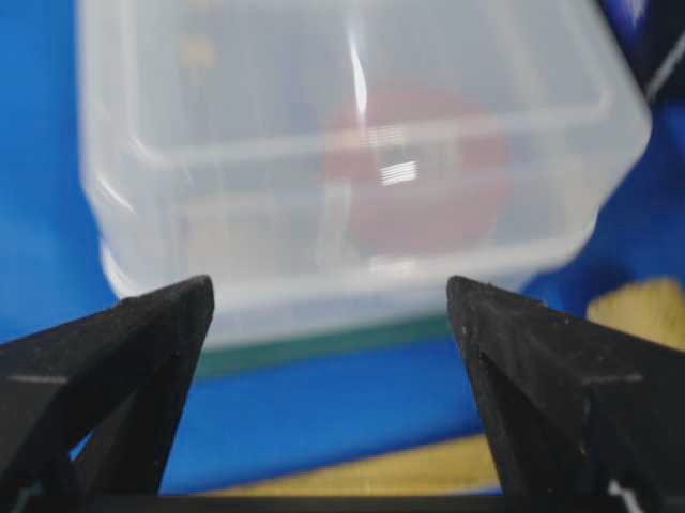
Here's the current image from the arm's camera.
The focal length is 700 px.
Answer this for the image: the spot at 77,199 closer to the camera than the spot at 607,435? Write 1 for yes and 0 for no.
0
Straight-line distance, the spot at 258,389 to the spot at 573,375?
My estimate is 22.7 centimeters.
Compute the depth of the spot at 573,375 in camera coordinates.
The camera is 9.2 centimeters from the spot at 573,375.
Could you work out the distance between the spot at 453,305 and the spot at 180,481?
They're about 18.0 centimeters apart.
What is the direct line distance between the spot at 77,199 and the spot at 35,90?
approx 7.5 centimeters
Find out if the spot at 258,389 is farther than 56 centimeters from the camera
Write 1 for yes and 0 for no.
0
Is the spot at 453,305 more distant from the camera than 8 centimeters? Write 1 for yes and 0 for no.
1
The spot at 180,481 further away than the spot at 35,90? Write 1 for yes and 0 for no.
0
